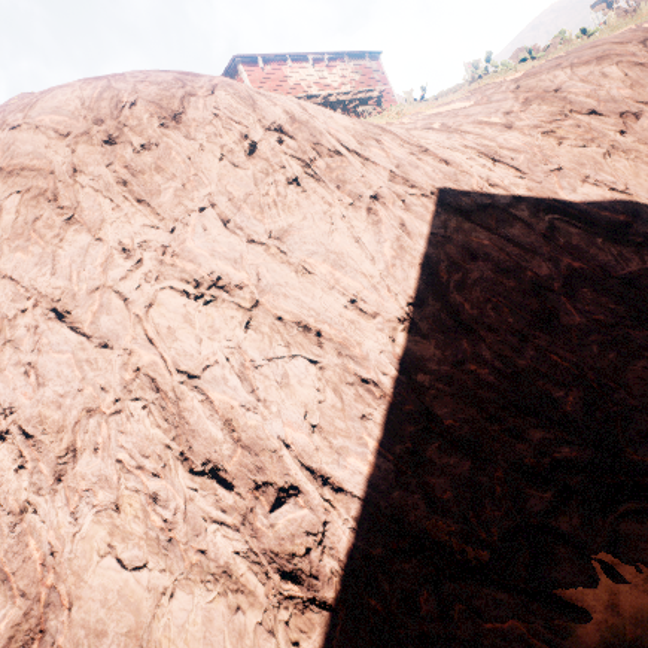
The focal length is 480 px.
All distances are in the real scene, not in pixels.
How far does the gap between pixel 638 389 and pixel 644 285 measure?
1.53 meters

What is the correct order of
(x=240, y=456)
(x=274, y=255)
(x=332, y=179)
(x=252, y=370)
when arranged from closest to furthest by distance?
(x=240, y=456), (x=252, y=370), (x=274, y=255), (x=332, y=179)

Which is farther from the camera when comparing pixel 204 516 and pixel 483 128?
pixel 483 128

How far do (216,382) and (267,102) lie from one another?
4.06 metres

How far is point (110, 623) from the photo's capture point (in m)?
2.92

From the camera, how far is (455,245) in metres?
5.06

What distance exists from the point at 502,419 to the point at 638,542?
1.13 metres

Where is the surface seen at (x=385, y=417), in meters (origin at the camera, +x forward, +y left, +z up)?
(3.86, -0.48, -0.75)

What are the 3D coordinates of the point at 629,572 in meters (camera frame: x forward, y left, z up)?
(2.79, -1.74, -1.42)

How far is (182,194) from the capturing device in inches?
208

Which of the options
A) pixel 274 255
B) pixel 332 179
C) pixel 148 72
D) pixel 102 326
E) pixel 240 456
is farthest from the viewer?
pixel 148 72

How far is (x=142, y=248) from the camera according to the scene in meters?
4.91

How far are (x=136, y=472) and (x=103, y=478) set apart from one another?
245mm

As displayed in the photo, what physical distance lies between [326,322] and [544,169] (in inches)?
147

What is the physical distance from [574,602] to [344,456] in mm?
1619

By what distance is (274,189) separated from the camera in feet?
17.5

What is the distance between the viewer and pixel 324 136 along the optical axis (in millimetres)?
5901

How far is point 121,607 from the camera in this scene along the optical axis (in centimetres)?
297

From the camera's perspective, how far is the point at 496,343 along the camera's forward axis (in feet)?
14.0

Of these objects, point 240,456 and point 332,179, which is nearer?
point 240,456

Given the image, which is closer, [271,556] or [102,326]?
[271,556]

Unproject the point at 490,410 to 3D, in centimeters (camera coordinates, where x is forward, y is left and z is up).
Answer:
(382, -131, -68)

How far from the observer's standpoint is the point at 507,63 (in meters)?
8.86
